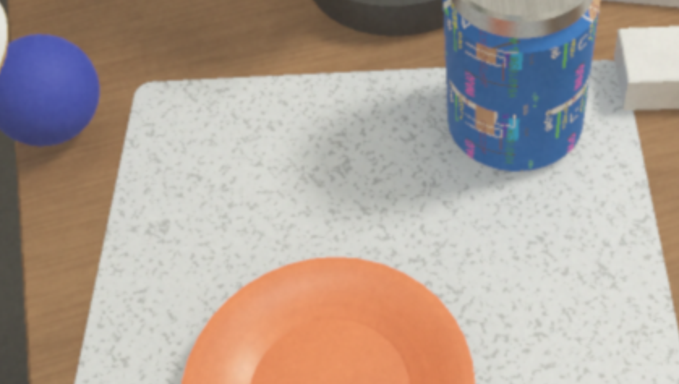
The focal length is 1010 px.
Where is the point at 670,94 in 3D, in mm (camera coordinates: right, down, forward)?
(190, -56, 574)

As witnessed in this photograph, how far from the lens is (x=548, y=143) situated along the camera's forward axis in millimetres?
546

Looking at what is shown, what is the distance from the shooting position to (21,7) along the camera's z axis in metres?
0.696

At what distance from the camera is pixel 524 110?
20.47 inches

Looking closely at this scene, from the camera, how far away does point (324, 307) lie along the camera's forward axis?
20.66 inches

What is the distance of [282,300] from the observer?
1.724 feet

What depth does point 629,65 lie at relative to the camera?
0.573m

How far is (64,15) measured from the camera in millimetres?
687

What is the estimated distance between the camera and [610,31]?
2.054 ft

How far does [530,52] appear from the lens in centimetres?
48.4
